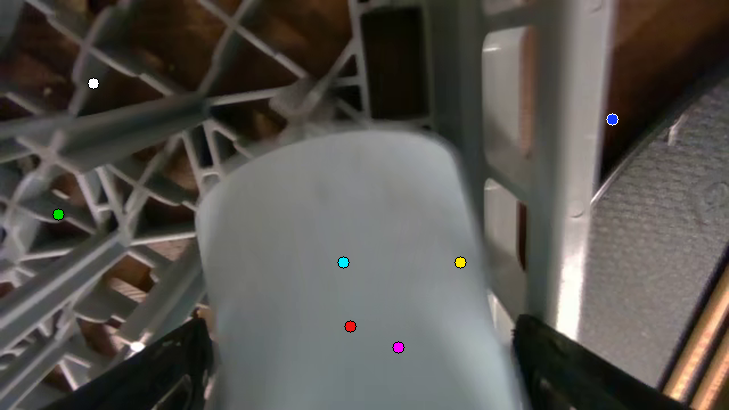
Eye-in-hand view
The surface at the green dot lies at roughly 161 millimeters from the camera.
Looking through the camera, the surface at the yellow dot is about 80 millimeters away.
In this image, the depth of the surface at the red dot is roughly 66 millimeters.
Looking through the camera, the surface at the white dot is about 144 millimeters away.
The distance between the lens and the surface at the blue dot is 171 millimeters.
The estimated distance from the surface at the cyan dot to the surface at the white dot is 140 millimeters.
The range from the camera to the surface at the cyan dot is 70 millimeters.
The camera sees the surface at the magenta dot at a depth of 65 millimeters.
